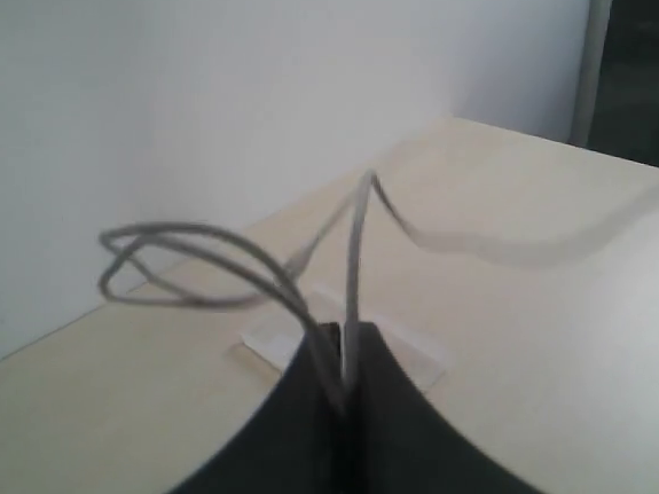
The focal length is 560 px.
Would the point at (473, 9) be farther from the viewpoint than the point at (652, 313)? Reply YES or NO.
YES
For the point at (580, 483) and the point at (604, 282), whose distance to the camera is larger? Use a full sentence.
Comparing how far the point at (580, 483) and the point at (604, 282) are from the camera, the farther is the point at (604, 282).
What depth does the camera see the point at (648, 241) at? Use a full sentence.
The point at (648, 241) sits 26.7 in from the camera.
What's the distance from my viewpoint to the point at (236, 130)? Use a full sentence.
Relative to the camera, the point at (236, 130) sits at a depth of 27.2 in.
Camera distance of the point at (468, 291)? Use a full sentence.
The distance between the camera and the point at (468, 291) comes out to 24.7 in.
